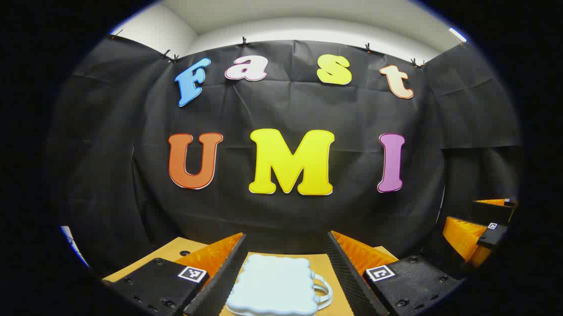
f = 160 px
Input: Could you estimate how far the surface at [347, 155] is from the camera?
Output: 61.0 cm
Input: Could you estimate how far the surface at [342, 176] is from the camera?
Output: 60.2 cm
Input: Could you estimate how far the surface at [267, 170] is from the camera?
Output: 62.3 cm
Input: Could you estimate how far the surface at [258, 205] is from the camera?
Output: 61.2 cm
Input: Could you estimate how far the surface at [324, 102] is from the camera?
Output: 64.8 cm
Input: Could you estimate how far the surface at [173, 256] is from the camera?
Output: 44.9 cm
